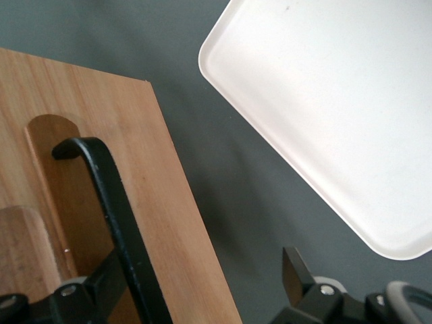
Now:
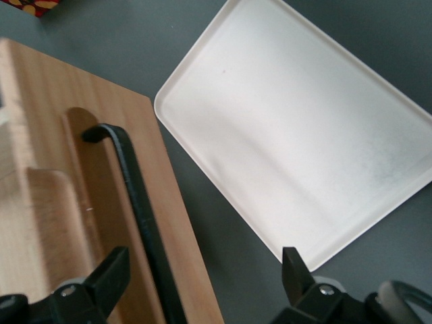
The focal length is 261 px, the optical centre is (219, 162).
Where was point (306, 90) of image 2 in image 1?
[416, 15]
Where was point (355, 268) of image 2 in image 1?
out of view
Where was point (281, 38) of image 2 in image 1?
out of view
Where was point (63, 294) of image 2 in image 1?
on the gripper
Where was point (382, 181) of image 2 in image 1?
out of view
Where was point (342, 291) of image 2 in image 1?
on the gripper
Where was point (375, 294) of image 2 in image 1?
on the gripper
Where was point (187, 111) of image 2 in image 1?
[242, 62]
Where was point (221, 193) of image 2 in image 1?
[289, 161]
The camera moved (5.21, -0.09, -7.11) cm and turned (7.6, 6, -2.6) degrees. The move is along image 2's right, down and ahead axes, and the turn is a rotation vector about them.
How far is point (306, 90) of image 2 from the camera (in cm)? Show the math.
In image 1: (416, 15)
Lens distortion: small
Without the rotation = (416, 15) rotated by (-7.6, -6, 2.6) degrees = (371, 73)
Disparity in x = 371 - 306 = 65 px
Pixels from centre = 371 - 219 = 152 px
Depth = (focal length * move right - pixels from centre * move ahead) / disparity = (261 * 5.21 - 152 * (-7.11)) / 65 = (1359.81 - (-1080.72)) / 65 = 2440.53 / 65 = 37.5 cm
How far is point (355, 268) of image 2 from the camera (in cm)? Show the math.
In image 1: out of view, so can't triangulate
Estimated depth: about 35.0 cm
